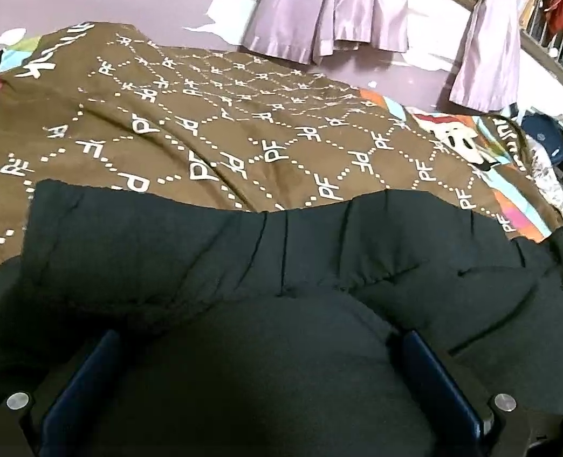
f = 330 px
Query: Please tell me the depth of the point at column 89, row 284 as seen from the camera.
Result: 10.6 cm
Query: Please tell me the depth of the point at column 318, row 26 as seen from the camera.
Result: 77.5 cm
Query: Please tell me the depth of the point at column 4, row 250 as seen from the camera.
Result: 15.5 cm
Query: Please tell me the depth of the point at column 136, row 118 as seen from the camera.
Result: 28.4 cm
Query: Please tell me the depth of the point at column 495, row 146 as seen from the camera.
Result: 92.6 cm
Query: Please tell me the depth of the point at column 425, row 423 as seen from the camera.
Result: 8.1 cm
